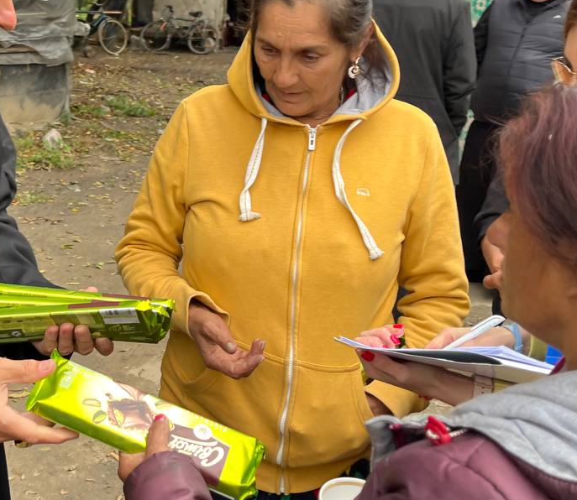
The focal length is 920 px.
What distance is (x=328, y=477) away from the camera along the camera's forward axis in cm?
236

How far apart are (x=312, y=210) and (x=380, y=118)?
30 centimetres

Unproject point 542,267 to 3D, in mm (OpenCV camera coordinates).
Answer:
(314, 21, 1189)

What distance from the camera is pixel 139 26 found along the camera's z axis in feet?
73.9

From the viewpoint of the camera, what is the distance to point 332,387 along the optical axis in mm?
2267

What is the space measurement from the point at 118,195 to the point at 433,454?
845 centimetres

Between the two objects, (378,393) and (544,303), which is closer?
(544,303)

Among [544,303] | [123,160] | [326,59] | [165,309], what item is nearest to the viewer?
[544,303]

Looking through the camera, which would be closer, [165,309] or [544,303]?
[544,303]

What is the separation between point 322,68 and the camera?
2239mm

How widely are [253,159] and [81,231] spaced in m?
5.99

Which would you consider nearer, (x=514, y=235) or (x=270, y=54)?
(x=514, y=235)

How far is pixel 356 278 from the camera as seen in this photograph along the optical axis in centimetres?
225

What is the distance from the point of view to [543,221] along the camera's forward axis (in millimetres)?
1149

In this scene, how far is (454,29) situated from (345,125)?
12.9 ft

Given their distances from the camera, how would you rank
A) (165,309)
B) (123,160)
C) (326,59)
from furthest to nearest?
(123,160) > (326,59) > (165,309)

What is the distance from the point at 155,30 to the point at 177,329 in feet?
67.9

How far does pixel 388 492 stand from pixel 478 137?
5.58m

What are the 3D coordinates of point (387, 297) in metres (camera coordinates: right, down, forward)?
(0.25, 0.12, 2.43)

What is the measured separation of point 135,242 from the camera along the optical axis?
2.48m

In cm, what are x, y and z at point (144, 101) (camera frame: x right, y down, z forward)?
(-231, -238, 1452)

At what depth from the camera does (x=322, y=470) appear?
2.35 m

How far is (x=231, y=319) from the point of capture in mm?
2305
